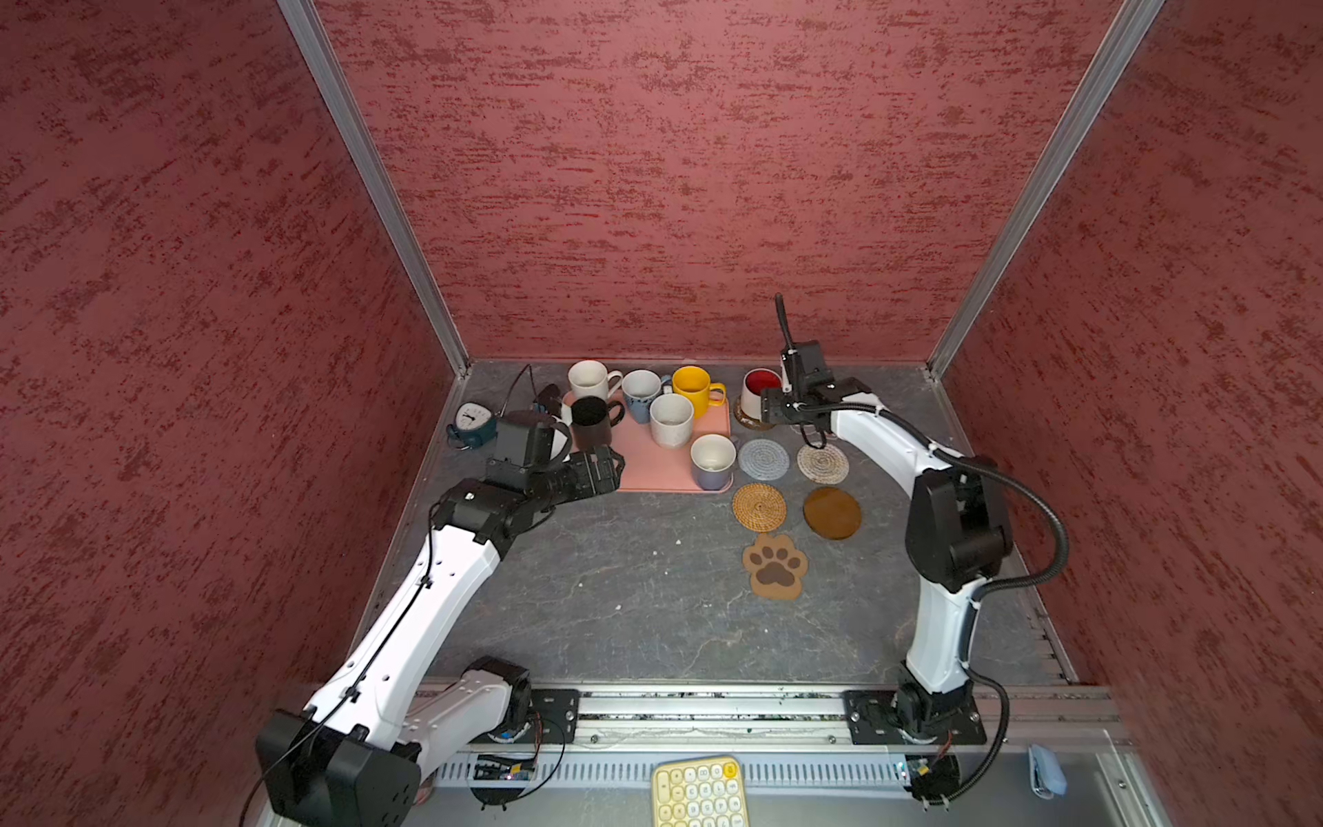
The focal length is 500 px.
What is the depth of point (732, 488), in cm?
100.6
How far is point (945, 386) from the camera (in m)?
1.260
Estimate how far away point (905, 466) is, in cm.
57.8
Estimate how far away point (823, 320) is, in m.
1.166
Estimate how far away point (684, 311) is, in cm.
114.6
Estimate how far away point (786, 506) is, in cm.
98.9
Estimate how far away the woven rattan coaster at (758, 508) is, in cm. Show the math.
Actual size ~ 10.0 cm
Endpoints: (740, 489), (777, 526)
Size in pixels = sqrt((777 - 740)**2 + (526 - 489)**2) = 52 px
Depth = focal length * actual size / size in pixels = 500 * 10.0 / 52 = 96.2 cm
